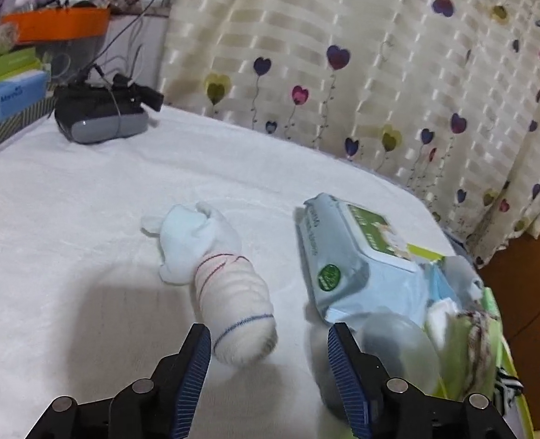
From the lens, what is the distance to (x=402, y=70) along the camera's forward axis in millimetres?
606

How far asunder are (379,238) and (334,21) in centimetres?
59.6

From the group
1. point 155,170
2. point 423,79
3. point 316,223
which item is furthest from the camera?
point 423,79

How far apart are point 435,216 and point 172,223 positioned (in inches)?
37.39

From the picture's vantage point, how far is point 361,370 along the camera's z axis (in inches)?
3.09

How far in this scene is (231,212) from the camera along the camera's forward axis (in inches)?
12.30

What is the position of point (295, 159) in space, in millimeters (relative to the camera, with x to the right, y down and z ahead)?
(43, -103, 483)

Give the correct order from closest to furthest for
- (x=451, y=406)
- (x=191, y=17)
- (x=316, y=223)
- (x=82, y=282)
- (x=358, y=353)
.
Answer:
(x=451, y=406) → (x=358, y=353) → (x=82, y=282) → (x=316, y=223) → (x=191, y=17)

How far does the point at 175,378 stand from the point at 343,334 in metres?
0.064

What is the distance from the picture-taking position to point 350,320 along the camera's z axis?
0.650ft

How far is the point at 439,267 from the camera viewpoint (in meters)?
0.327

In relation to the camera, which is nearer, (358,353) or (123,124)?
(358,353)

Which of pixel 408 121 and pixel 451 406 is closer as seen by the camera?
pixel 451 406

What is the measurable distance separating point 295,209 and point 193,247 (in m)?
0.184

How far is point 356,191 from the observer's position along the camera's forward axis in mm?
471

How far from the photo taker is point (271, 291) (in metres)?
0.242

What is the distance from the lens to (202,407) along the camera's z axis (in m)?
0.147

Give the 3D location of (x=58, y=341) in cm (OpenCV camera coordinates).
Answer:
(-14.3, 7.6, 14.1)

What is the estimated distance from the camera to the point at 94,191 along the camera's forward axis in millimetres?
267

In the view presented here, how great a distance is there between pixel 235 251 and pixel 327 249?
8.5 cm

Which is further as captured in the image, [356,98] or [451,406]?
[356,98]

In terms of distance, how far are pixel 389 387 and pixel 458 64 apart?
0.805 meters

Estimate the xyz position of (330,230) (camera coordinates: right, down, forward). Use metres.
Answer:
(0.055, 0.010, 0.257)
